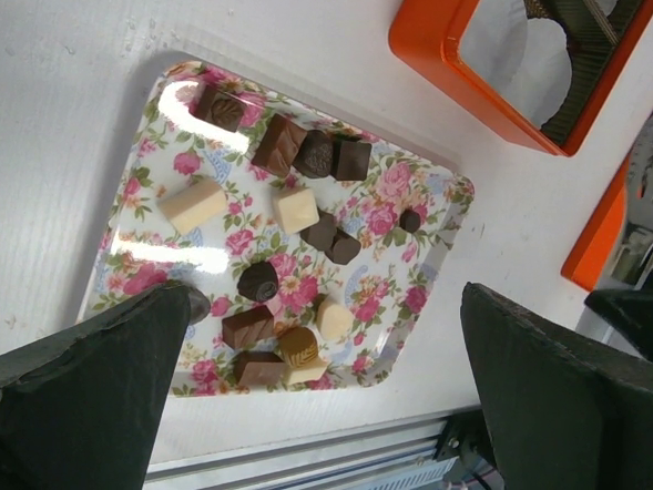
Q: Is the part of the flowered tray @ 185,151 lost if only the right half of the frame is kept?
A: Yes
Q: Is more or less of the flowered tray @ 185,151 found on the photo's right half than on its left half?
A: Less
